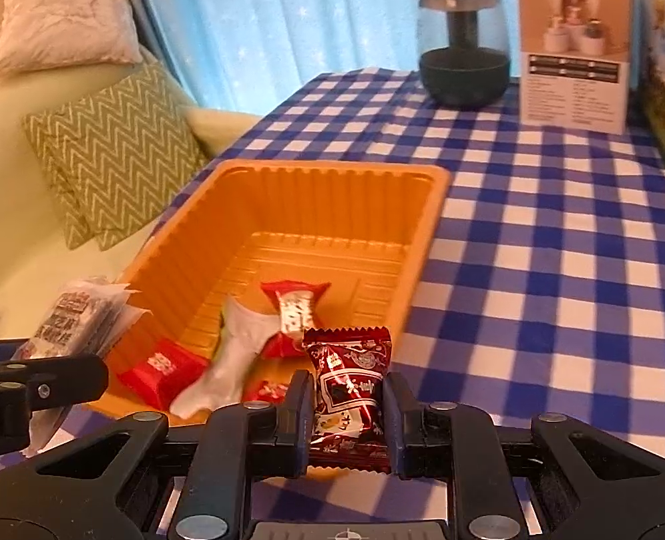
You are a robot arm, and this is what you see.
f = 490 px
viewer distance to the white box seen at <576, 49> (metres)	0.481
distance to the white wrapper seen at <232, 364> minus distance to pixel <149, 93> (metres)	-0.874
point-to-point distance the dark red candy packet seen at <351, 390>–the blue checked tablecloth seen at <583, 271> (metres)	0.299
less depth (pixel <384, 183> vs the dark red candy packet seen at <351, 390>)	dark red candy packet seen at <351, 390>
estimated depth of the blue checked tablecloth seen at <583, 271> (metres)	0.364
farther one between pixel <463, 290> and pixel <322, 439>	pixel <463, 290>
